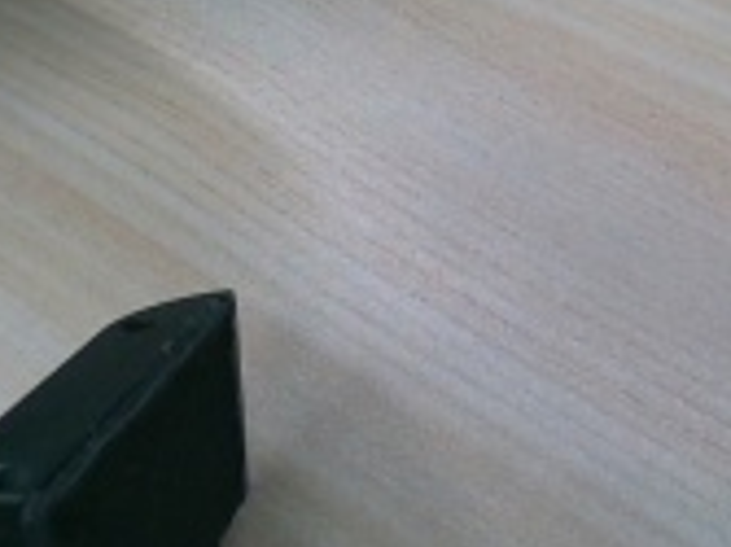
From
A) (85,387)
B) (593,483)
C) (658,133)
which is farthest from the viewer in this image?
(658,133)

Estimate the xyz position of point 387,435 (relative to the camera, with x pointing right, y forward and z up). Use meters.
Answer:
(0.003, 0.109, -0.018)

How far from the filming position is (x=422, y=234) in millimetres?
121

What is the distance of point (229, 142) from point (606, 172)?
50mm

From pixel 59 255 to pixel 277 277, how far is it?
0.03 metres

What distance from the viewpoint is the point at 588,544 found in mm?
99

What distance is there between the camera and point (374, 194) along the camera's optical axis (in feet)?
0.41

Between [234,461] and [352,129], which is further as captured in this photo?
[352,129]

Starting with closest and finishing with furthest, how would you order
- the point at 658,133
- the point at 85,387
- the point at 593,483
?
1. the point at 85,387
2. the point at 593,483
3. the point at 658,133

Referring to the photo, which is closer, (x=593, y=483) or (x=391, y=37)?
(x=593, y=483)

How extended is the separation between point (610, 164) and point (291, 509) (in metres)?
0.06

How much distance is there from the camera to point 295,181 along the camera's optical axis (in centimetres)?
12.7

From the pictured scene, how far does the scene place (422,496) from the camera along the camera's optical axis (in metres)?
0.10

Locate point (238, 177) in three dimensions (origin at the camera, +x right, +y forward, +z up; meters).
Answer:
(-0.016, 0.128, 0.013)

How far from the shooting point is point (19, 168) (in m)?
0.13

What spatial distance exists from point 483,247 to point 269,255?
27mm

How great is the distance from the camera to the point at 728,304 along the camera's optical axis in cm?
11.0

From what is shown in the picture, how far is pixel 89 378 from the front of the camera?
7.3 cm

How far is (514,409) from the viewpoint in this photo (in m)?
0.11

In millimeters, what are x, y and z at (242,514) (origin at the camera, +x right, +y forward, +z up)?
(-13, 107, -26)

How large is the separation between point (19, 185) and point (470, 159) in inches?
2.31

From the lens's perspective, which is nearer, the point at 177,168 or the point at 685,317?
the point at 685,317

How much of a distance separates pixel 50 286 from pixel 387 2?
60 mm
